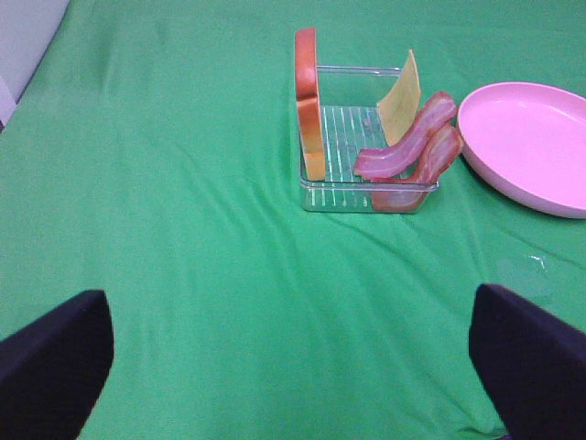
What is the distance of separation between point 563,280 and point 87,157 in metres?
0.49

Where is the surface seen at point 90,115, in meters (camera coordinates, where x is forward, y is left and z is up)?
(0.537, 0.237, 0.100)

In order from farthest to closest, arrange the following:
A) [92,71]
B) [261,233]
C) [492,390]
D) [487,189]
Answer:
[92,71]
[487,189]
[261,233]
[492,390]

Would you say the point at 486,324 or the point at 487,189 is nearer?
the point at 486,324

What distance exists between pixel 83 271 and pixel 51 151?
0.545ft

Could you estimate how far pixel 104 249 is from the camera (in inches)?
16.51

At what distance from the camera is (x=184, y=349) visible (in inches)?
14.32

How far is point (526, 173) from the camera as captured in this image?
50.6 centimetres

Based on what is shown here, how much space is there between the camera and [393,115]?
1.771ft

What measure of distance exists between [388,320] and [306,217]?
0.13 meters

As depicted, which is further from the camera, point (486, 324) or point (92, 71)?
point (92, 71)

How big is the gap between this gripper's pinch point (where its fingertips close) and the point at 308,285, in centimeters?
29.0

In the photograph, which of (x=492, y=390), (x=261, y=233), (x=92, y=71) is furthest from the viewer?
(x=92, y=71)

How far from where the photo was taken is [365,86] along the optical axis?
0.57 m

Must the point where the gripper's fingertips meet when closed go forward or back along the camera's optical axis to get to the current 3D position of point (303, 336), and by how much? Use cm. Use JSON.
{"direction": "forward", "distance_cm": 25.5}

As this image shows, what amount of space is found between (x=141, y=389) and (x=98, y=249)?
0.14 meters

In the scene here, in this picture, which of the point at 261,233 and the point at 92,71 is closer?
the point at 261,233

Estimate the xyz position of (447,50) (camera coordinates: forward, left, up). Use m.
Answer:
(0.673, -0.231, 0.220)

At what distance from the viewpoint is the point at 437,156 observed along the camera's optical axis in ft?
1.43

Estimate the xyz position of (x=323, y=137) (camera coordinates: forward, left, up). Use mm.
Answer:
(536, -38, 75)

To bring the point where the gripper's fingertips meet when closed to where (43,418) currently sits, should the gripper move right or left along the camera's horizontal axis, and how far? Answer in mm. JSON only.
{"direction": "left", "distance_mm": 49}

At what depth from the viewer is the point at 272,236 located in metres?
0.44

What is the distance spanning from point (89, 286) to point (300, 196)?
216 millimetres

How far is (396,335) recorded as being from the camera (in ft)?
1.25

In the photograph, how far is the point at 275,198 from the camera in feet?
1.54

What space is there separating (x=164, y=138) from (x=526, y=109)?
45.0 cm

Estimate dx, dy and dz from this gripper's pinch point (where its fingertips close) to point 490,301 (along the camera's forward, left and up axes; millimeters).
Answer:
(-10, -49, 7)
